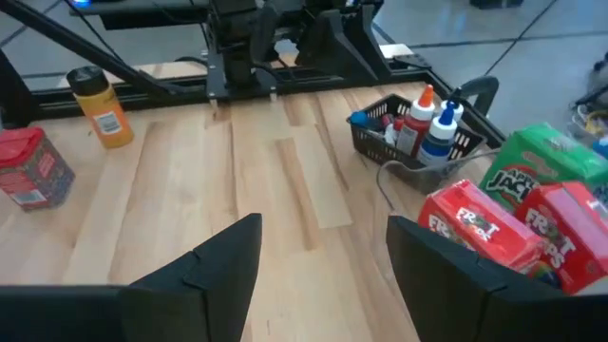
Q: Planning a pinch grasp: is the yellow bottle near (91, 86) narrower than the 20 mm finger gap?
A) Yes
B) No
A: B
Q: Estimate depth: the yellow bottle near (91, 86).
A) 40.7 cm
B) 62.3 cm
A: A
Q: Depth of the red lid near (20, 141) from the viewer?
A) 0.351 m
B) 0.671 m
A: A
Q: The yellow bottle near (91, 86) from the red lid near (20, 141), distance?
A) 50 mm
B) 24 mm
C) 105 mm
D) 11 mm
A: C
